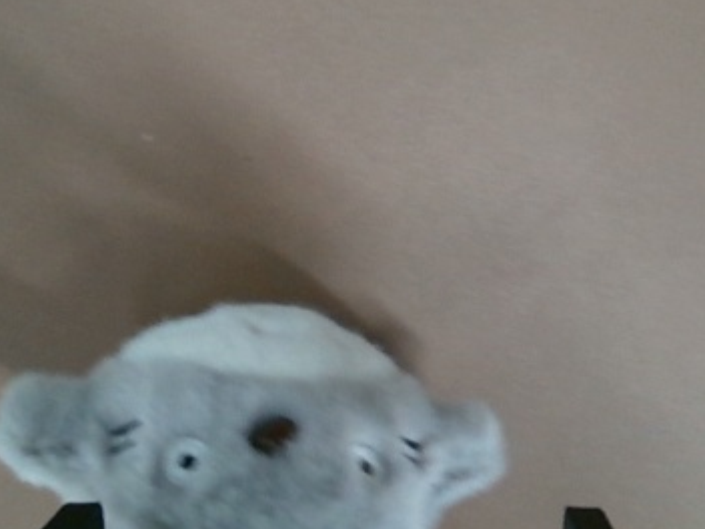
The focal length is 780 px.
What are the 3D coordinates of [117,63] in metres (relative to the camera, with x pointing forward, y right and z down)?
(0.192, -0.058, -0.049)

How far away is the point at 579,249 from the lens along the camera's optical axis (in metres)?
0.23

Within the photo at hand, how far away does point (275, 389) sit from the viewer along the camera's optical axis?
0.17 meters

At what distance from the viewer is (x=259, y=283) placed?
0.22 m

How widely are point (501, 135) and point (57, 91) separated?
0.12 m

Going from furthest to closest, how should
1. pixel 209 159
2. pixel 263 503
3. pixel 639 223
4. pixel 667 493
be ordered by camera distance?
pixel 667 493 → pixel 639 223 → pixel 209 159 → pixel 263 503

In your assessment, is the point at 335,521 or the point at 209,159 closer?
the point at 335,521

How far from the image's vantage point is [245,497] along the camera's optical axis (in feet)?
0.54

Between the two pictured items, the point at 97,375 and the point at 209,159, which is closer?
the point at 97,375

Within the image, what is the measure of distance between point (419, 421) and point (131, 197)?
0.307ft

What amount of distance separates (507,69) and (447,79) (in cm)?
1.7

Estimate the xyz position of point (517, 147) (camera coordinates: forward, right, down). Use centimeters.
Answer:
(21.5, 4.6, -3.3)

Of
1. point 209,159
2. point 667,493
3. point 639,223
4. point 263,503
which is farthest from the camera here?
point 667,493

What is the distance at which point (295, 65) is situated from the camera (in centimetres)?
19.9

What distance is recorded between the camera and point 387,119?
0.21 m

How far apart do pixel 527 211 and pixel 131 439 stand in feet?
0.41

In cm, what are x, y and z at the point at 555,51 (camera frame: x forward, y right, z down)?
(20.8, 5.5, -5.8)

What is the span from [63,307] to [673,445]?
0.658ft

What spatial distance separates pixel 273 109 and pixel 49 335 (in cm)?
8.6

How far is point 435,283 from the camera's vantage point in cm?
22.6

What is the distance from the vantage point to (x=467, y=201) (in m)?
0.22

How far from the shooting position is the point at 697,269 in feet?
0.78

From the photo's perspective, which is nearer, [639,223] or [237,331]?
[237,331]
